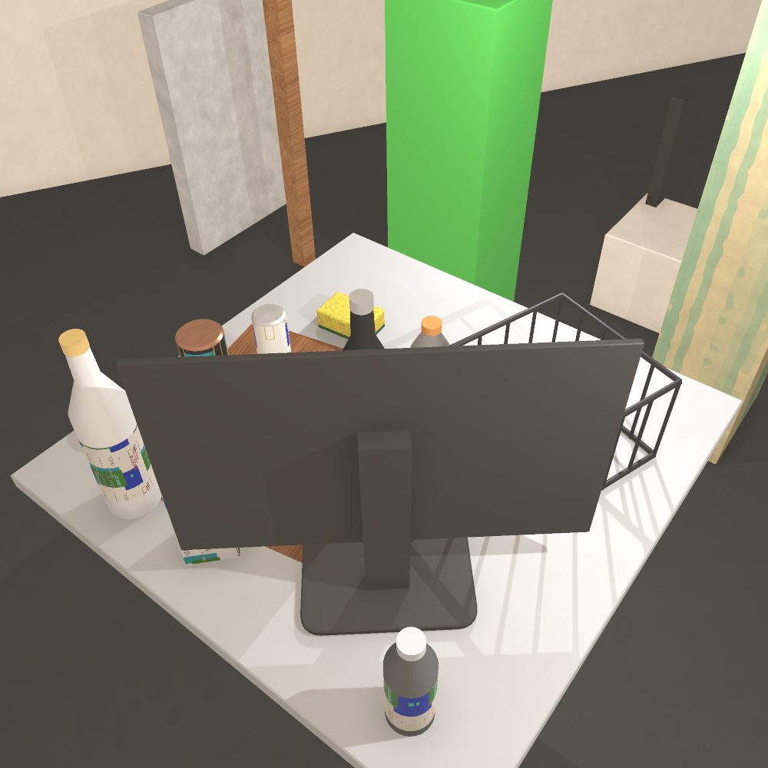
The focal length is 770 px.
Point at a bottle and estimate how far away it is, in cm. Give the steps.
Pixel: (410, 683)
Edge pixels: (383, 681), (437, 681)
Size in pixels = 437 - 383 = 54 px
Physical size ≈ 5.5 cm
Depth = focal length · physical size / size in pixels = 770 · 5.5 / 54 = 78.4 cm
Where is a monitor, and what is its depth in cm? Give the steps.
Pixel: (309, 428)
Edge pixels: (163, 499), (602, 482)
Size in pixels = √((602 - 163)² + (499 - 482)²) = 439 px
Physical size ≈ 50.0 cm
Depth = focal length · physical size / size in pixels = 770 · 50.0 / 439 = 87.7 cm
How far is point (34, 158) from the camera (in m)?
3.152
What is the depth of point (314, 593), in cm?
97.6
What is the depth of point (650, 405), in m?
1.018
